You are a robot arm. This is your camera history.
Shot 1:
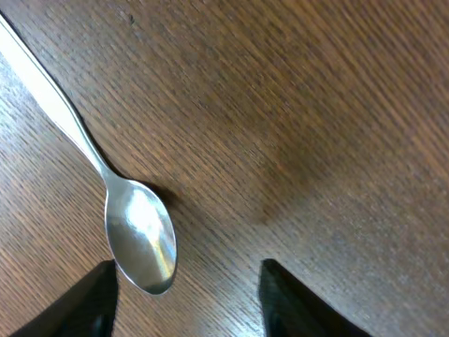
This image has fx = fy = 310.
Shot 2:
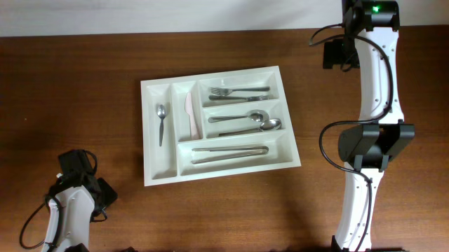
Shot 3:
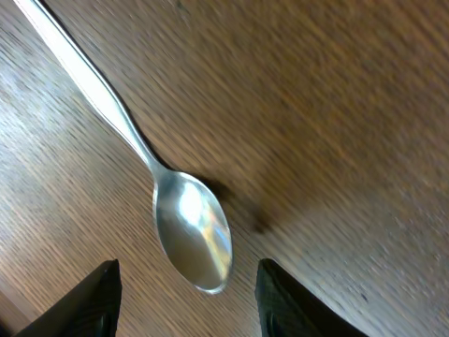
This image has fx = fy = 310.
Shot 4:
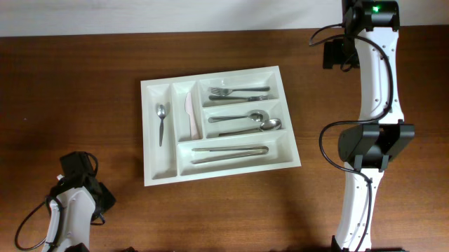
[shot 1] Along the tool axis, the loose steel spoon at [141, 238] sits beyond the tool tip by 23 millimeters.
